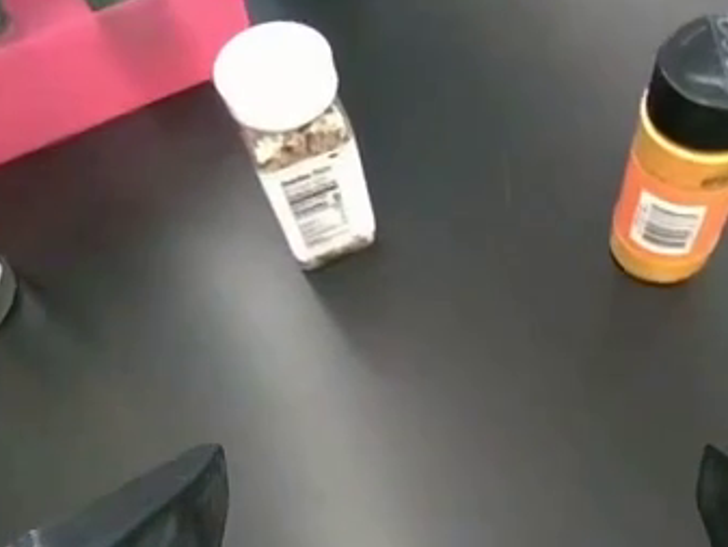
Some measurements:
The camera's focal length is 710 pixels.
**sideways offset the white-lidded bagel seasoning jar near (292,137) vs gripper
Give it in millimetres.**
57 millimetres to the left

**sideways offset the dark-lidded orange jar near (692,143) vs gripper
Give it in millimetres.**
87 millimetres to the right

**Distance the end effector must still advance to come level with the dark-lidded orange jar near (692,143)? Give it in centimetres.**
approx. 16.0 centimetres

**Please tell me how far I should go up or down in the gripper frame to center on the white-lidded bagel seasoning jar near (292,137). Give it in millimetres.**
41 millimetres up

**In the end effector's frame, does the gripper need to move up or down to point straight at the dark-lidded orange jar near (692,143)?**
up

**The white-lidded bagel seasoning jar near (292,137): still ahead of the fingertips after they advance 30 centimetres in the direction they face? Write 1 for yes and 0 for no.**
0

